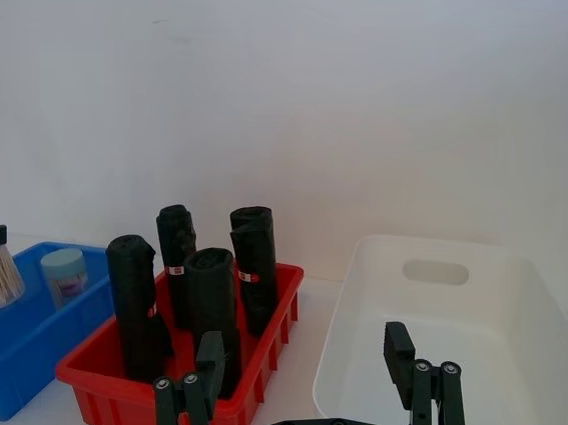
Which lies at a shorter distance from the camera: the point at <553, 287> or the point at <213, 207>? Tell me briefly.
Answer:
The point at <553, 287> sits closer.
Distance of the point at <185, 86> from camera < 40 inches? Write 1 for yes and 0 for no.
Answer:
1
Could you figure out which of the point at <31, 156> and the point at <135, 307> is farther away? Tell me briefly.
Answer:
The point at <31, 156>, by depth.
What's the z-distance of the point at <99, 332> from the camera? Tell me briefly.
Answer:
That's 15.8 inches.
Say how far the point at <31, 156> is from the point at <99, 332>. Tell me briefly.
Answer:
I'd say 18.3 inches.
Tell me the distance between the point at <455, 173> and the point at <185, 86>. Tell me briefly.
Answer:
~15.4 inches
